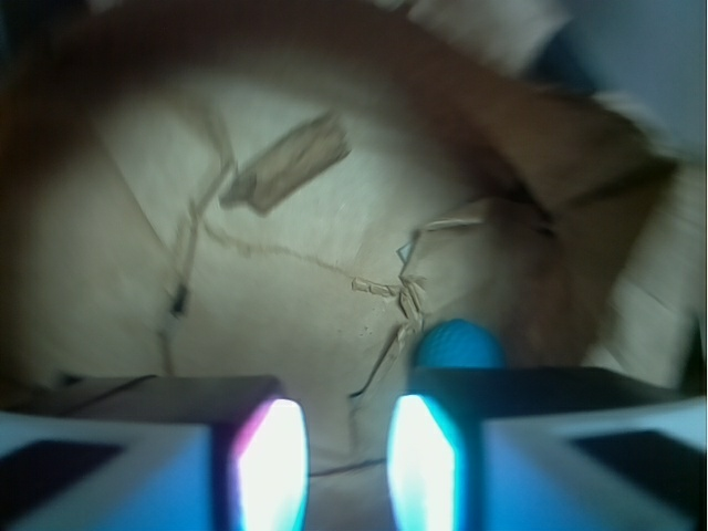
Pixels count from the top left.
the paper wall at (620, 277) ↔ point (204, 115) distance ... 18 centimetres
point (287, 43)–point (198, 212) distance ... 9 centimetres
the paper wall at (620, 277)/point (287, 43) closer to camera ... The paper wall at (620, 277)
